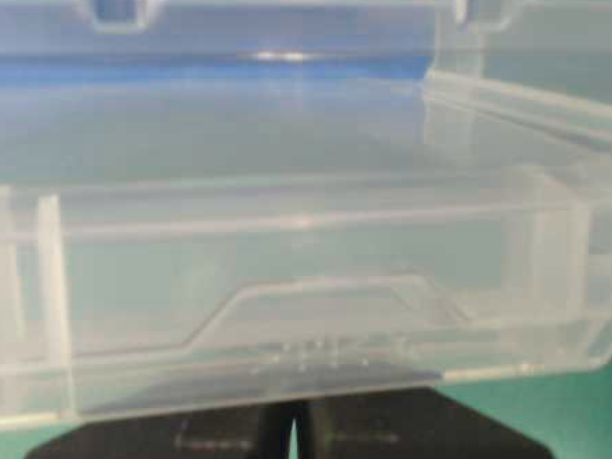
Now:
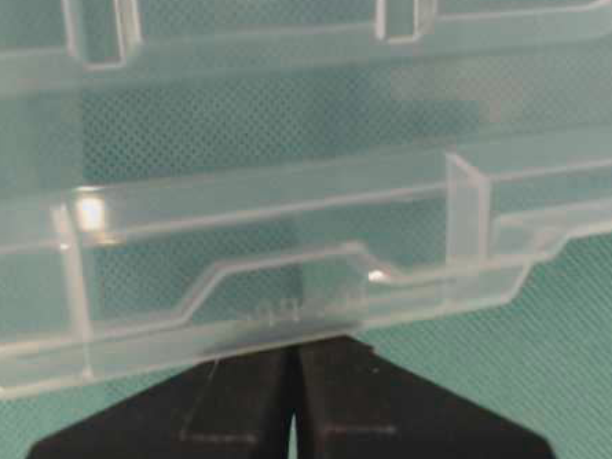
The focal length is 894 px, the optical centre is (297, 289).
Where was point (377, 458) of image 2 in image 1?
on the gripper
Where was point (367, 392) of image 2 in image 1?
on the gripper
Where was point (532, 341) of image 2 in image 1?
out of view
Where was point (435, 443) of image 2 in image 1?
on the gripper
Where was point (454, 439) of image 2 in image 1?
on the gripper
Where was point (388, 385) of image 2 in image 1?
on the gripper
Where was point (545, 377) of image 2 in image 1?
out of view
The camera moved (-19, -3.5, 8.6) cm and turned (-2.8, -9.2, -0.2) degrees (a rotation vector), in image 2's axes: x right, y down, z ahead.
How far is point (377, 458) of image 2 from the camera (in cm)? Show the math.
Same point in image 1: it moves with the camera, so can't triangulate
Depth ≈ 8.5 cm
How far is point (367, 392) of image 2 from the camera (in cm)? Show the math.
Same point in image 1: it moves with the camera, so can't triangulate
Depth ≈ 10.4 cm
